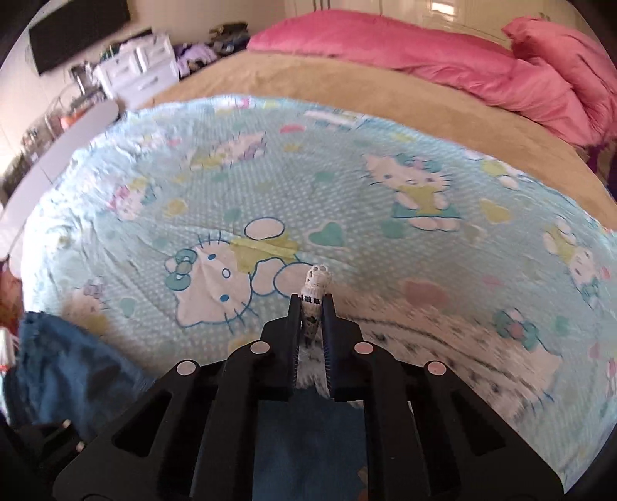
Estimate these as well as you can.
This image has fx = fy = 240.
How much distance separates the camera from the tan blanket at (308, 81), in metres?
0.450m

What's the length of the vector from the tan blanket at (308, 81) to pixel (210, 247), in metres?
0.462m

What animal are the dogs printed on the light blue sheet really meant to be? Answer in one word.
Cats

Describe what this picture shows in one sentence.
A black two-fingered gripper holds up a piece of white, textured fabric above a bed covered with a light blue cartoon-print sheet.

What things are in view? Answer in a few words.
Gripper, white fabric, cartoon-print sheet, dark blue cloth, tan bedding, pink bedding, white drawers

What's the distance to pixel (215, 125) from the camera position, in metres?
0.351m

